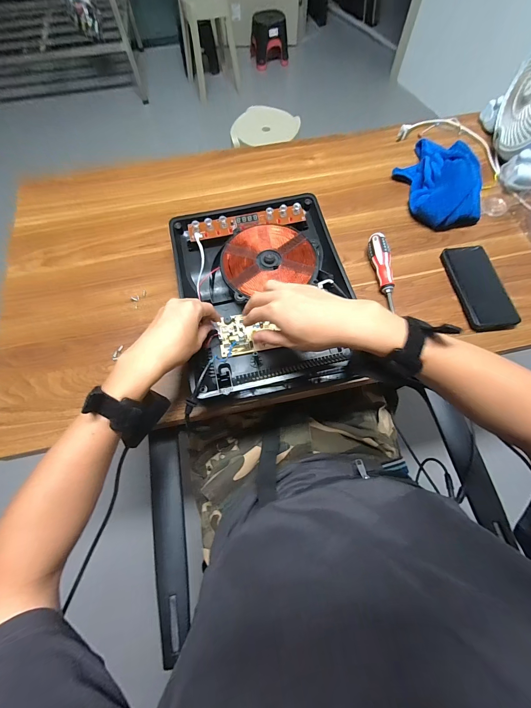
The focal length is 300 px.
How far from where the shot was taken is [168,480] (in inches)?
20.12

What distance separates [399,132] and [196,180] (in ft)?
1.618

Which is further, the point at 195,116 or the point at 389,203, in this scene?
the point at 195,116

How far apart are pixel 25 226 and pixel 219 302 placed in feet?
1.413

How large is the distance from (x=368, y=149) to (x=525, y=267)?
41.6 centimetres

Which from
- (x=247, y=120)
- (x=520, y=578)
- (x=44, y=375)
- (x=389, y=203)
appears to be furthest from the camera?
(x=247, y=120)

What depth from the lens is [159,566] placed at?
46.1 centimetres

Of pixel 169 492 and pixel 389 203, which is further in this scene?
pixel 389 203

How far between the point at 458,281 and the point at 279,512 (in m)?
0.496

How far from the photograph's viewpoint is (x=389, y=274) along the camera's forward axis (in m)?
0.523

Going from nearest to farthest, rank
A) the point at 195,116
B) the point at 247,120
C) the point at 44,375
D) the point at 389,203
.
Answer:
the point at 44,375
the point at 389,203
the point at 247,120
the point at 195,116

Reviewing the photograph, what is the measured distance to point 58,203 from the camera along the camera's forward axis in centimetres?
61.8

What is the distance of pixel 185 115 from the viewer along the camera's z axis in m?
2.130

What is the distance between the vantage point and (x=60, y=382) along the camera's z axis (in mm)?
480

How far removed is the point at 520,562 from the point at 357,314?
0.269 meters

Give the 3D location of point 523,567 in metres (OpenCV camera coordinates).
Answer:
(0.227, 0.187, 0.262)

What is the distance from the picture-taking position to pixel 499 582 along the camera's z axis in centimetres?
24.9

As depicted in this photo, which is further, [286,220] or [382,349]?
[286,220]

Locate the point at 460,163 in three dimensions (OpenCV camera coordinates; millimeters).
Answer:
(371, -361, 566)

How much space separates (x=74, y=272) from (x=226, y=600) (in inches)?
22.23

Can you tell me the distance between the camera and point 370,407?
59.7 centimetres

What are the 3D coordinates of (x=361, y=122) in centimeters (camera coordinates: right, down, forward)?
(62.4, -149.9, 192.7)

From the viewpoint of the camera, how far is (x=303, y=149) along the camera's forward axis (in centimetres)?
70.6
